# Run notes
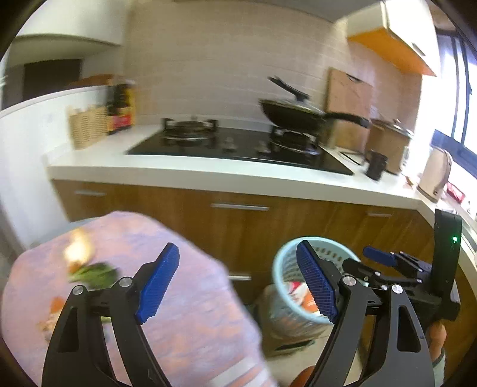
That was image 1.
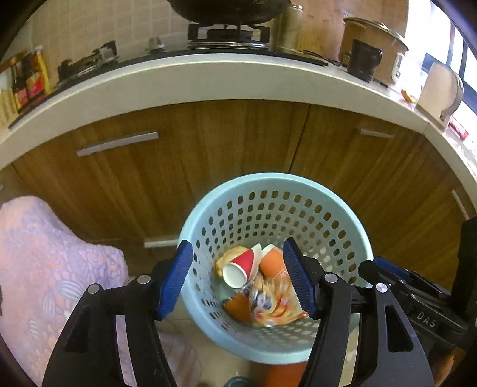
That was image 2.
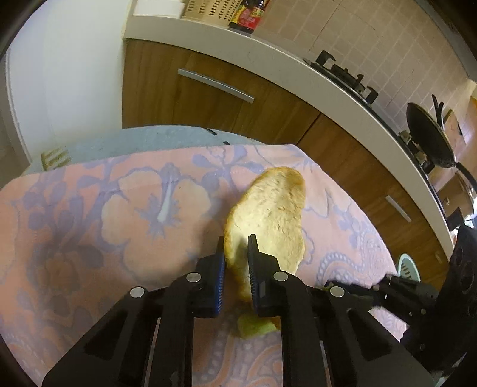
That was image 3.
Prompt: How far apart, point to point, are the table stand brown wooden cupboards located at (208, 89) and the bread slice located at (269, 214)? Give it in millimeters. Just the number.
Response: 246

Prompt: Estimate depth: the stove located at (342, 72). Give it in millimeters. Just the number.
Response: 368

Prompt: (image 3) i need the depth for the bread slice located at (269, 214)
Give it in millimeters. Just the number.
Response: 139

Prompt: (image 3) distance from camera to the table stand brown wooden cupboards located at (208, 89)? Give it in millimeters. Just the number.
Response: 268

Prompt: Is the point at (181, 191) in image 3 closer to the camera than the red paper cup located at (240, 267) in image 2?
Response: Yep

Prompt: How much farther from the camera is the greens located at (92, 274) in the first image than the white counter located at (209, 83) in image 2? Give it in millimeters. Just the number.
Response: 36

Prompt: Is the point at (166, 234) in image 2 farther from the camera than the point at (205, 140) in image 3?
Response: Yep

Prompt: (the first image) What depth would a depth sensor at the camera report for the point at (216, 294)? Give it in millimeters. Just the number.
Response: 270

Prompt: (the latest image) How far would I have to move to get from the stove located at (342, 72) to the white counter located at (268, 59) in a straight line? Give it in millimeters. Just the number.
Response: 341

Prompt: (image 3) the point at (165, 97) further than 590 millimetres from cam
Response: Nope

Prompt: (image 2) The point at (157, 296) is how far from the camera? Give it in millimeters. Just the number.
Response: 63

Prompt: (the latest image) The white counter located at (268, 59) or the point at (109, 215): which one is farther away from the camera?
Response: white counter located at (268, 59)

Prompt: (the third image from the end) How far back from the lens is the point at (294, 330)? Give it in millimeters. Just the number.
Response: 383

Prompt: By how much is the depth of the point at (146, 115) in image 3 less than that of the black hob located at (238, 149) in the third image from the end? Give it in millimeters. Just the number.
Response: 197

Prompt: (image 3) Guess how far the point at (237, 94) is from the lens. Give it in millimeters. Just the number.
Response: 259

